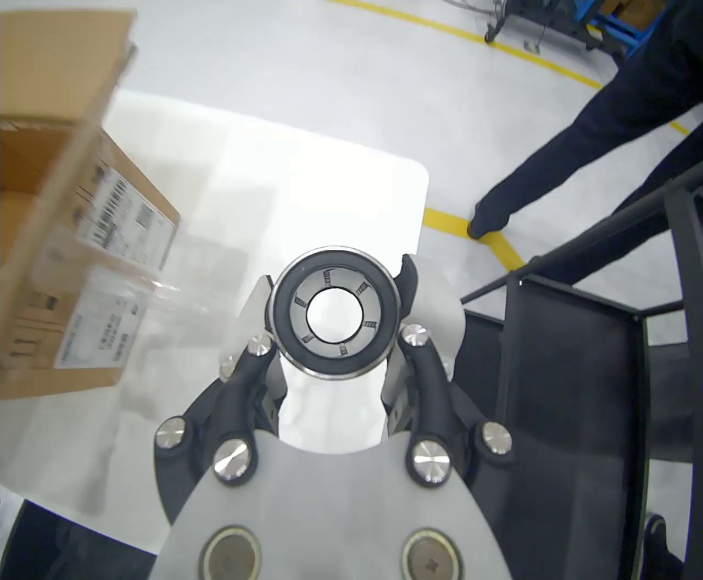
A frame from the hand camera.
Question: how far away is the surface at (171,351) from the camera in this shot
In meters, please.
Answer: about 0.319 m

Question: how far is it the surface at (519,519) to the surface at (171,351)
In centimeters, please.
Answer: about 68.6 cm

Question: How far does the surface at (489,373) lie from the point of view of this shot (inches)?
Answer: about 35.3 in

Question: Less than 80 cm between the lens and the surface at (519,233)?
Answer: nope

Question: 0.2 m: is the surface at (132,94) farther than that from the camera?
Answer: yep

